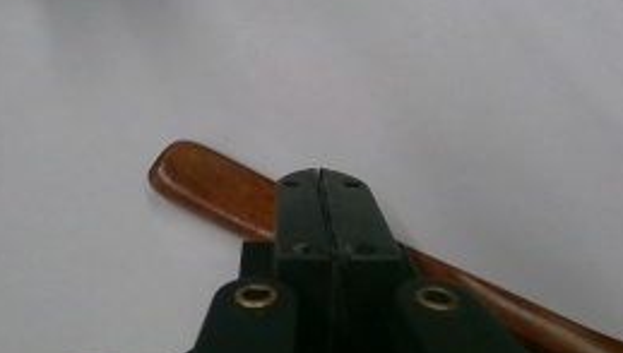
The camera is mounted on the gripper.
Operator: Out of the point at 414,138 and the point at 306,334, which one is the farther away?
Robot: The point at 414,138
Operator: As seen in the photo, which lies farther from the camera: the point at 239,166 or the point at 66,49?
Robot: The point at 66,49
Operator: The point at 378,82 — depth in inches? A rough figure will do.
Robot: ~6 inches
Operator: How far off is the point at 196,87 from whoever took this picture in inches? A rough figure will do.
Robot: ~6 inches
Operator: Let me know the depth of the point at 441,248. Report lengths in inches. A rough figure will do.
Robot: ~5 inches
